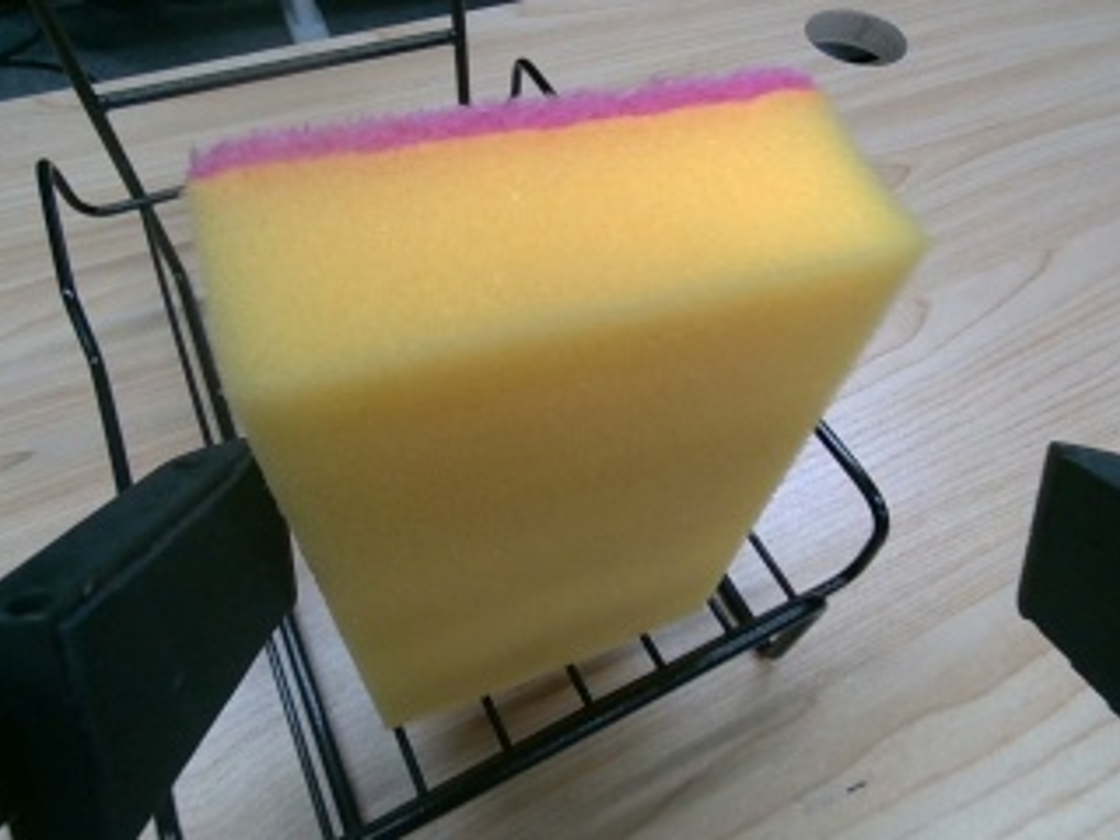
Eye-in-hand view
**How wide is the sponge @ (x=547, y=292) where the fingers would close on it, in cm? A rough figure will do. Leave out the unit.**
7

**Judging from the image, how far is the sponge @ (x=547, y=292) from the rack @ (x=750, y=635), in cm? A rough figure will do. Leave out the unit.**
10

